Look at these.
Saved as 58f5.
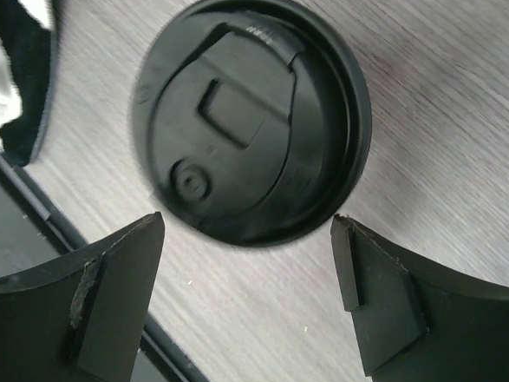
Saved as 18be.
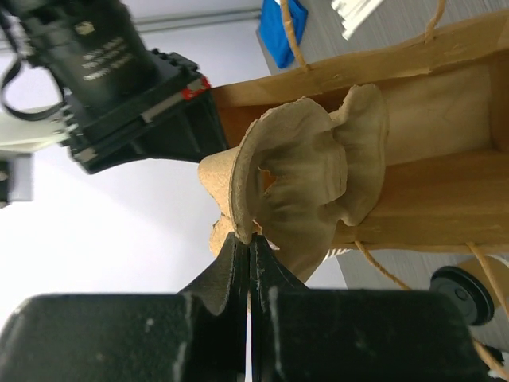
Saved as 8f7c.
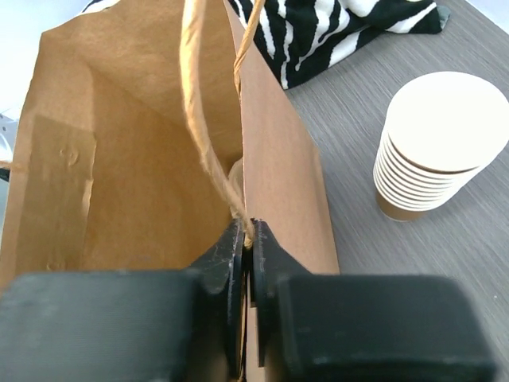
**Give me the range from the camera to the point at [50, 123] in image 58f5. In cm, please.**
28.0

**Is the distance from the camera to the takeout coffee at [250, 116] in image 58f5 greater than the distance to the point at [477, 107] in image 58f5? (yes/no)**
no

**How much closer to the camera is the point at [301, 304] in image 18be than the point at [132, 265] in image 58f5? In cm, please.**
8.3

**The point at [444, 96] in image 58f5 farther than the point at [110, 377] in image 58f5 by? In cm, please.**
6.8

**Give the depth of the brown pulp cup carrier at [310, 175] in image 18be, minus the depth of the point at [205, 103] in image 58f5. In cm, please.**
6.8

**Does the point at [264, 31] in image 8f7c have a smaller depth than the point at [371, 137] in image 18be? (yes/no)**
no

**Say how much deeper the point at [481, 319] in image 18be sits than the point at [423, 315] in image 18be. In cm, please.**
39.2

